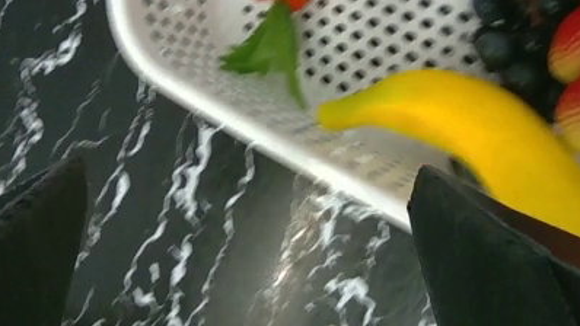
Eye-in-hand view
Given the yellow banana at (484, 138), is the white basket at (142, 35) left or right of it in the image?
Left.
If the yellow banana at (484, 138) were slid to the white basket at (142, 35), which way would it move in the image, down or up?
Up.
Hey, if I nudge the gripper 30 millimetres forward, are the fingertips going to end up short of the yellow banana at (484, 138)?
Yep.
